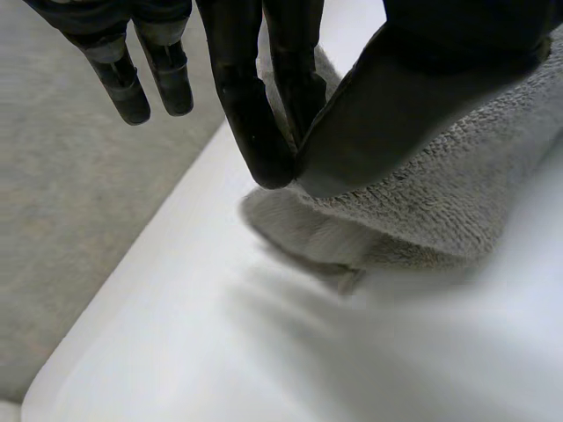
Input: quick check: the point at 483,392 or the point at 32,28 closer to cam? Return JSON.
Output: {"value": "point at 483,392"}
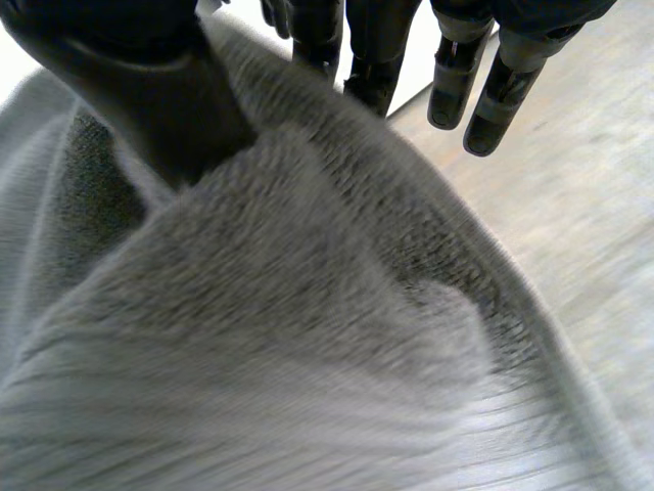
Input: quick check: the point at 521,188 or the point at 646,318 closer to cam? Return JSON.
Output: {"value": "point at 646,318"}
